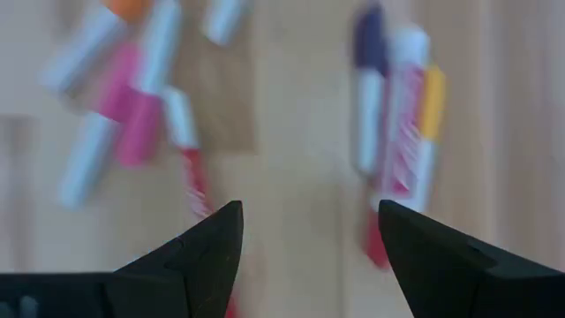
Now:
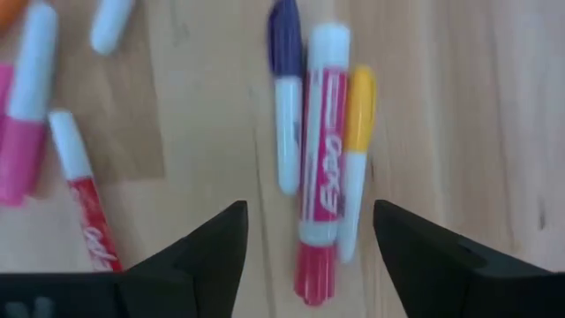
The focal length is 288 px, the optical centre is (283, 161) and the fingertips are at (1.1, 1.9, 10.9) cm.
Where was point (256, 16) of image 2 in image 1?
[340, 17]
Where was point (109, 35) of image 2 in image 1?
[224, 28]
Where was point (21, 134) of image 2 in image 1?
[147, 106]
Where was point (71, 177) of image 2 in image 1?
[183, 146]
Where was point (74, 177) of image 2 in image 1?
[186, 147]
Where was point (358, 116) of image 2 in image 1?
[431, 109]
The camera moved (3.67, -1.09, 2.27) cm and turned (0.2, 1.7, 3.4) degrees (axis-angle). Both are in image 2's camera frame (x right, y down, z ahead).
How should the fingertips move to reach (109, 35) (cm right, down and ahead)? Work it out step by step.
In image 1: (224, 28)
Lens distortion: small
Corrected for the turn = (224, 28) rotated by (-0.2, -1.7, -3.4) degrees = (207, 32)
Parallax in x = 207 - 109 = 98 px
Pixels from centre = 207 - 283 = -76 px
Depth = (focal length * move right - pixels from centre * move ahead) / parallax = (288 * 3.67 - (-76) * 2.27) / 98 = (1056.96 - (-172.52)) / 98 = 1229.48 / 98 = 12.5 cm
Right of the camera = (x - centre x) * depth / focal length = (109 - 283) * 12.5 / 288 = -7.6 cm
Down from the camera = (y - centre y) * depth / focal length = (35 - 161) * 12.5 / 288 = -5.5 cm
From the fingertips = (right, down, depth) - fingertips = (-7.6, -5.5, 12.5) - (1.1, 1.9, 10.9) = (-8.7, -7.4, 1.6) cm
Would closing now pinch that exact spot? no
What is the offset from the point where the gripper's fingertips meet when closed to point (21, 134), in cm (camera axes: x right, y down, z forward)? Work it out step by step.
In image 1: (147, 106)
Lens distortion: small
Corrected for the turn = (147, 106) rotated by (-0.2, -1.7, -3.4) degrees = (133, 115)
Parallax in x = 133 - 21 = 112 px
Pixels from centre = 133 - 283 = -150 px
Depth = (focal length * move right - pixels from centre * move ahead) / parallax = (288 * 3.67 - (-150) * 2.27) / 112 = (1056.96 - (-340.5)) / 112 = 1397.46 / 112 = 12.5 cm
Right of the camera = (x - centre x) * depth / focal length = (21 - 283) * 12.5 / 288 = -11.4 cm
Down from the camera = (y - centre y) * depth / focal length = (134 - 161) * 12.5 / 288 = -1.2 cm
From the fingertips = (right, down, depth) - fingertips = (-11.4, -1.2, 12.5) - (1.1, 1.9, 10.9) = (-12.5, -3.1, 1.6) cm
Would closing now pinch that exact spot? no
